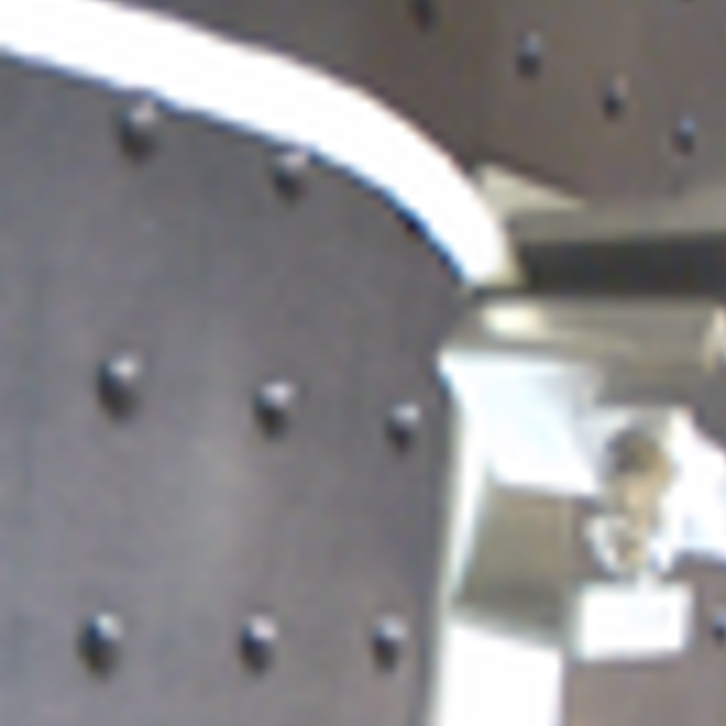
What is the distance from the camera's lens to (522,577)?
0.599 feet

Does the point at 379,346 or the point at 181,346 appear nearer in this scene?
the point at 181,346

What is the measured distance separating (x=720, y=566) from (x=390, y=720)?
0.096 m

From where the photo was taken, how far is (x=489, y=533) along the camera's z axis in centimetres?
18.4

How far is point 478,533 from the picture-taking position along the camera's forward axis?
0.183 meters

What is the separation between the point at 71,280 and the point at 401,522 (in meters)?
0.061

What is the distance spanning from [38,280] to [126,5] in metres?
0.029

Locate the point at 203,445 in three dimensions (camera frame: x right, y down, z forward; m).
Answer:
(-0.021, 0.008, 0.152)

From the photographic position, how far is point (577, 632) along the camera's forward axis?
162 mm

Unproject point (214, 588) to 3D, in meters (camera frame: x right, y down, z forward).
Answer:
(-0.020, 0.022, 0.153)

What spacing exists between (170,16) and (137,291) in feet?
0.090

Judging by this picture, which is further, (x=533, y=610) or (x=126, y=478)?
(x=533, y=610)

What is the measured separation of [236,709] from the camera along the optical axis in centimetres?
15.6

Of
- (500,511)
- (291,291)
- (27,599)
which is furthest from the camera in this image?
(500,511)

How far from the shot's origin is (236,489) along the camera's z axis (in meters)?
0.155

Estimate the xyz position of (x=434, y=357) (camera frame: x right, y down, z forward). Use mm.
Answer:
(11, -1, 181)

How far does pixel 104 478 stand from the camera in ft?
0.465

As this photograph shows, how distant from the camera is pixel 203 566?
0.152m

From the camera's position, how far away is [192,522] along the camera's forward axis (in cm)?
15.1

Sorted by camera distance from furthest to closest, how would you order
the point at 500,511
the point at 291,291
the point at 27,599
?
the point at 500,511
the point at 291,291
the point at 27,599

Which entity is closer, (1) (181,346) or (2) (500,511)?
(1) (181,346)

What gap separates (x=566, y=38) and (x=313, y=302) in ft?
0.223
